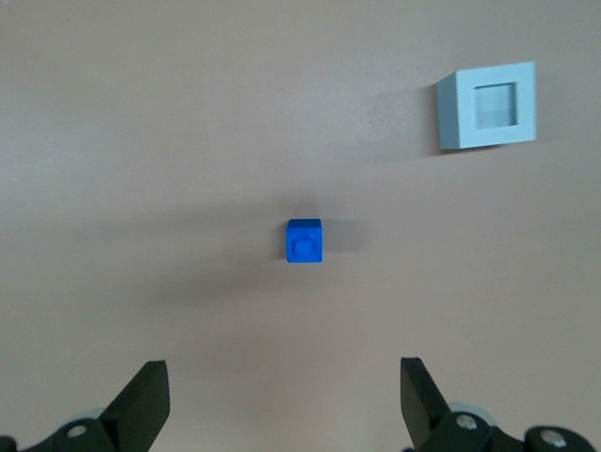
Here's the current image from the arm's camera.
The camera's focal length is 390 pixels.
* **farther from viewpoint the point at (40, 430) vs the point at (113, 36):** The point at (40, 430)
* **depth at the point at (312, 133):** 547 millimetres
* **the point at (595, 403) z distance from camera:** 597 millimetres
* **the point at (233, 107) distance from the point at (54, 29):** 262 millimetres
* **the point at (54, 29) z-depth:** 534 millimetres
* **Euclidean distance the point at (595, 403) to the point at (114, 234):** 781 millimetres
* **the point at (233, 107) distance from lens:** 544 millimetres
